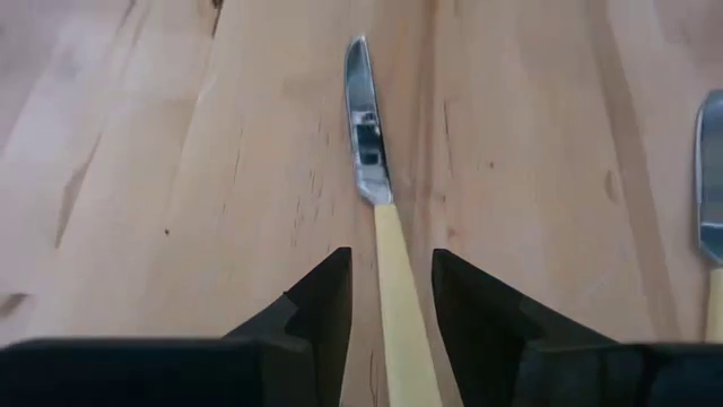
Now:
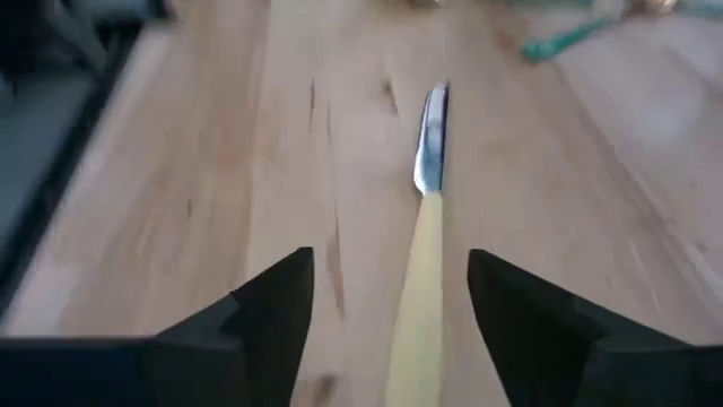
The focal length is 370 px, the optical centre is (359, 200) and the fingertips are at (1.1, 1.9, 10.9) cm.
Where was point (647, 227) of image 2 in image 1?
[412, 198]
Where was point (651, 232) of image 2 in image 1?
[412, 204]
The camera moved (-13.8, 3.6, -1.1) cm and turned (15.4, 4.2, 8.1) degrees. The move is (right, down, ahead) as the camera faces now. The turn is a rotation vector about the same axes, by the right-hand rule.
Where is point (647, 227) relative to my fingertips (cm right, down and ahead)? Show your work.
Same point in image 1: (412, 198)
Lens distortion: small
Without the rotation = (412, 198) rotated by (-15.4, -4.2, -8.1) degrees = (392, 293)
Parallax in x = 392 - 647 = -255 px
Pixels from centre = 392 - 359 = 33 px
Depth = (focal length * move right - pixels from centre * move ahead) / parallax = (370 * (-13.8) - 33 * (-1.1)) / (-255) = (-5106 - (-36.3)) / (-255) = -5069.7 / (-255) = 19.9 cm
Right of the camera: about 15.7 cm
Down from the camera: about 1.5 cm
Offset = (right, down, depth) - fingertips = (15.7, 1.5, 19.9) - (1.1, 1.9, 10.9) = (14.6, -0.4, 9.0) cm
Between the fingers? no
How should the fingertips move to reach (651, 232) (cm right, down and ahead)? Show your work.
Same point in image 1: (412, 204)
Lens distortion: small
Without the rotation = (412, 204) rotated by (-15.4, -4.2, -8.1) degrees = (393, 300)
Parallax in x = 393 - 651 = -258 px
Pixels from centre = 393 - 359 = 34 px
Depth = (focal length * move right - pixels from centre * move ahead) / parallax = (370 * (-13.8) - 34 * (-1.1)) / (-258) = (-5106 - (-37.4)) / (-258) = -5068.6 / (-258) = 19.6 cm
Right of the camera: about 15.6 cm
Down from the camera: about 1.7 cm
Offset = (right, down, depth) - fingertips = (15.6, 1.7, 19.6) - (1.1, 1.9, 10.9) = (14.5, -0.2, 8.7) cm
Between the fingers? no
